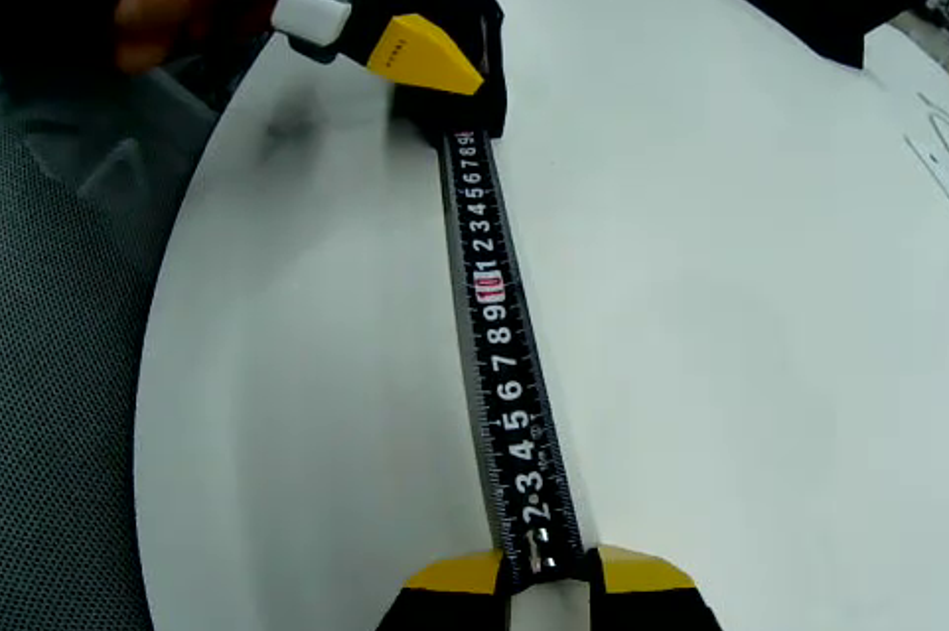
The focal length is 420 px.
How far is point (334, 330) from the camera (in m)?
0.157
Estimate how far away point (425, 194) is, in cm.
18.4
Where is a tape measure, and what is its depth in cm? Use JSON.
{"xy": [531, 515], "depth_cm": 11.6}
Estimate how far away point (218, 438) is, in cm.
13.9
